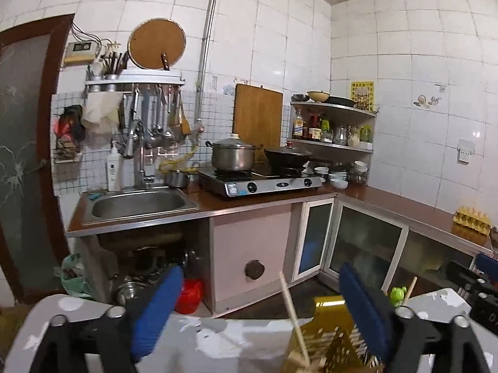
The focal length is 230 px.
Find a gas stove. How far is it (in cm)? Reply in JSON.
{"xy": [262, 179], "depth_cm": 121.9}
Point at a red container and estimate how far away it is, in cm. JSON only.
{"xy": [190, 296], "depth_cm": 110.4}
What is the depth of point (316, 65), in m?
1.820
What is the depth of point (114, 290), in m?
0.970
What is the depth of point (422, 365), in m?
0.258
